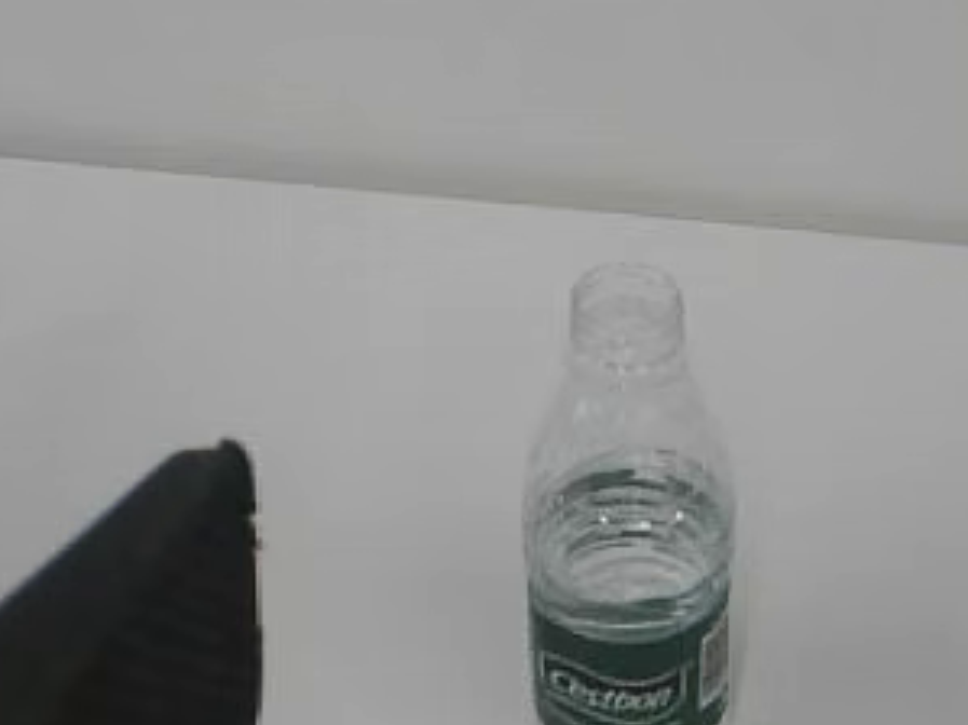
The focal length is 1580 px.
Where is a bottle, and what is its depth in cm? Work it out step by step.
Position in the image: (629, 493)
Endpoints: (526, 535), (733, 535)
Apparent size = 733 - 526 = 207 px
Real size ≈ 5.7 cm
Depth = focal length · real size / apparent size = 1580 · 5.7 / 207 = 43.5 cm
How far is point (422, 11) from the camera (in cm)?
71.0
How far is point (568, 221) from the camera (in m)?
0.72
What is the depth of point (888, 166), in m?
0.71
